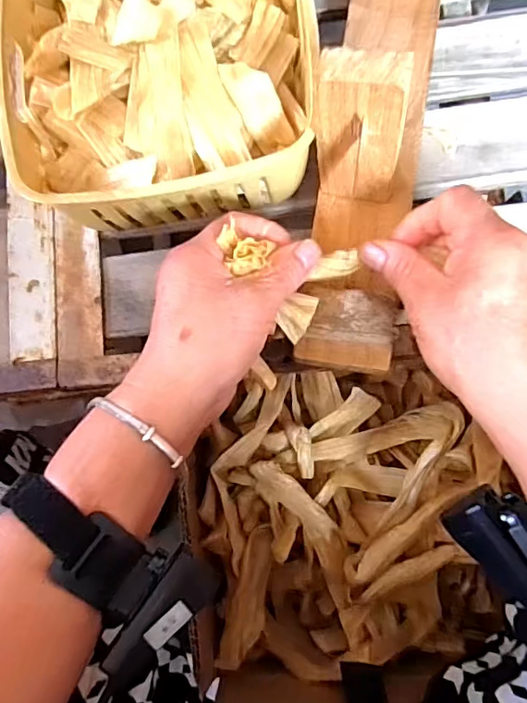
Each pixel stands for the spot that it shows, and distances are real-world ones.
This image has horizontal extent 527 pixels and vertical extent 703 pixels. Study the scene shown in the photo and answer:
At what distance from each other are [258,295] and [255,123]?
0.112 metres

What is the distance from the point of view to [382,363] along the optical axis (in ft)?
1.047

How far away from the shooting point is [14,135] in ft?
1.021

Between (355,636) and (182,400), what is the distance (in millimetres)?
318

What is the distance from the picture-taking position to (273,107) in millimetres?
315

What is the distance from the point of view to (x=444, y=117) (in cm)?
37.1

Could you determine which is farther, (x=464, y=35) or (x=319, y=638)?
(x=319, y=638)

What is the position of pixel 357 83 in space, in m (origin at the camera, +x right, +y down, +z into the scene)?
(0.042, -0.119, 0.247)

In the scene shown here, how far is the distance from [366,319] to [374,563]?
8.73 inches

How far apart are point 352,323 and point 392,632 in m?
0.318

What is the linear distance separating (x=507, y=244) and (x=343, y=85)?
10.4cm

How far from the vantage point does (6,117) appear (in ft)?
1.025

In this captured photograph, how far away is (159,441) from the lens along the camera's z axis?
251mm

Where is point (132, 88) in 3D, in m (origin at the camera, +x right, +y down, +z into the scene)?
(-0.077, -0.153, 0.320)

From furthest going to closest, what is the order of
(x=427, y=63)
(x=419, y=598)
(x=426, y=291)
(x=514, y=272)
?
(x=419, y=598)
(x=427, y=63)
(x=426, y=291)
(x=514, y=272)

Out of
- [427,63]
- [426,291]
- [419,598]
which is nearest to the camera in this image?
[426,291]

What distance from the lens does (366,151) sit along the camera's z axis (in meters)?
0.288

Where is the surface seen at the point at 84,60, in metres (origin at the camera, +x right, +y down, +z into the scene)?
(-0.104, -0.166, 0.315)

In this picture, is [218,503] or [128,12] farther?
[218,503]

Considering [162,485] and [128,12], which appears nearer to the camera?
[162,485]

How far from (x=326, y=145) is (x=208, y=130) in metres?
0.069

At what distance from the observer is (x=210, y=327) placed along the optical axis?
0.261 metres

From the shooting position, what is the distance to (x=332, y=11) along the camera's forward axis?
397 mm
